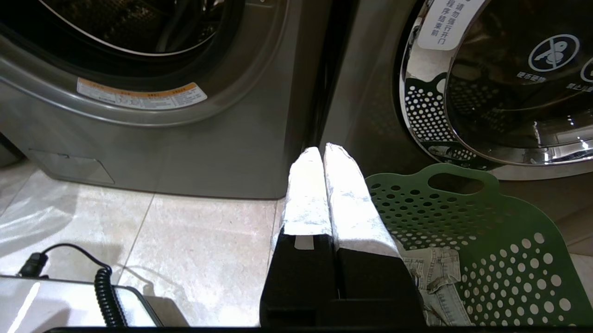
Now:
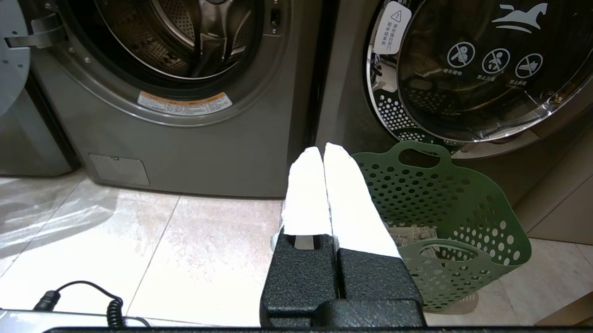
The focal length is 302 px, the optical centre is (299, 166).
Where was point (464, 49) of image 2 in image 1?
[561, 45]
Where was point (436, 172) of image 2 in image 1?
[474, 199]
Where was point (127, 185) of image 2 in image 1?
[87, 182]
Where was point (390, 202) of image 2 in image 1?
[408, 223]
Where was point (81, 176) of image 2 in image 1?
[32, 167]
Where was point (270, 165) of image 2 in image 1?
[261, 168]
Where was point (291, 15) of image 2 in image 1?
out of view
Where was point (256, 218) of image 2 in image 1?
[245, 224]
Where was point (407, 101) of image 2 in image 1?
[451, 108]
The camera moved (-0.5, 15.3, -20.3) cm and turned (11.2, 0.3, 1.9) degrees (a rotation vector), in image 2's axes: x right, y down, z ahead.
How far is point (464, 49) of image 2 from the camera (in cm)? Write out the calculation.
Match in image 1: (561, 45)
Lens distortion: small
With the camera's turn undone = (561, 45) rotated by (-11.2, -0.3, -1.9) degrees = (540, 102)
Parallax in x = 540 − 464 = 76 px
Pixels from centre = 540 − 299 = 241 px
Depth = (focal length × move right − pixels from centre × move ahead) / parallax = (302 × (-0.5) − 241 × (-20.3)) / 76 = (-151 − (-4892.3)) / 76 = 4741.3 / 76 = 62.4 cm
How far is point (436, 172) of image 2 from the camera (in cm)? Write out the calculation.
Match in image 1: (474, 199)
Lens distortion: small
With the camera's turn undone = (474, 199) rotated by (-11.2, -0.3, -1.9) degrees = (481, 254)
Parallax in y = 254 − 172 = 82 px
Pixels from centre = 254 − 166 = 88 px
Depth = (focal length × move down − pixels from centre × move ahead) / parallax = (302 × 15.3 − 88 × (-20.3)) / 82 = (4620.6 − (-1786.4)) / 82 = 6407 / 82 = 78.1 cm
